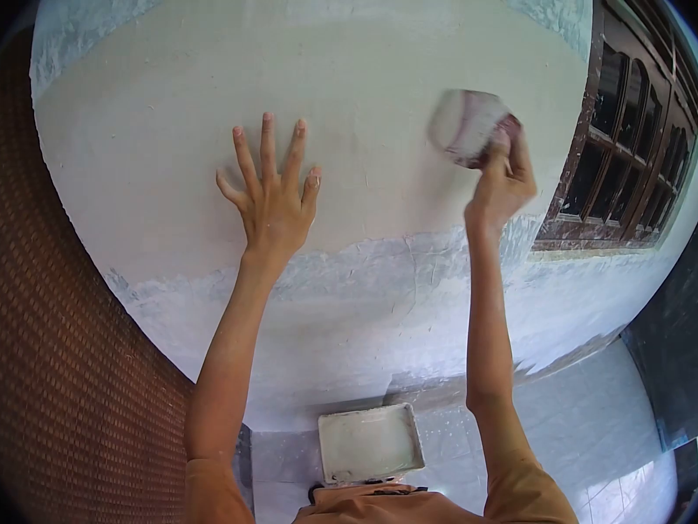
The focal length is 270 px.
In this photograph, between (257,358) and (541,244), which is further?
(257,358)

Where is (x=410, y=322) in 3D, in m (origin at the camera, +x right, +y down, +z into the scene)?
(0.142, 0.139, 0.597)

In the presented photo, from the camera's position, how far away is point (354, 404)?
104.9 cm

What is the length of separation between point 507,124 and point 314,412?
3.933 ft

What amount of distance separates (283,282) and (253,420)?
3.502 feet

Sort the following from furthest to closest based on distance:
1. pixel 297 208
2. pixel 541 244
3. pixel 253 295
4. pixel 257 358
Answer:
pixel 257 358 → pixel 541 244 → pixel 297 208 → pixel 253 295

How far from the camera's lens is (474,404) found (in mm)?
306

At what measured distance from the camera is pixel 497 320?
0.919ft

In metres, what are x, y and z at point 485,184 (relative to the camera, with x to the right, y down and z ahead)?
(0.143, -0.083, 0.247)

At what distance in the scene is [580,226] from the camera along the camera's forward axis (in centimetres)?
48.6

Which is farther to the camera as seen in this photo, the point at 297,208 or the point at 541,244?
the point at 541,244

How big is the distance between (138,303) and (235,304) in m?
0.40

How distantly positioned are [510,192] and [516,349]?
2.875ft

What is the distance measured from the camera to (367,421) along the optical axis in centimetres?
87.9

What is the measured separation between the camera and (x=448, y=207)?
383mm

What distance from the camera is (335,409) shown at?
1040 millimetres

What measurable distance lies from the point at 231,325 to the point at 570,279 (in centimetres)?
82.4

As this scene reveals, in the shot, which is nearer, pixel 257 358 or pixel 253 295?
pixel 253 295

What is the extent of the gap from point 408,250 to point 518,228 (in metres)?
0.22

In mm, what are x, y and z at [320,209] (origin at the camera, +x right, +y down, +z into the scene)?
(-40, -73, 369)

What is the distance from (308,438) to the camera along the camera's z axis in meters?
1.19

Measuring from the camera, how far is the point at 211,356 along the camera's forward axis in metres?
0.25

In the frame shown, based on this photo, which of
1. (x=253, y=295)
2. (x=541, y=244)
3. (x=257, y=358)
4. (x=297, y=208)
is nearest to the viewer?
(x=253, y=295)
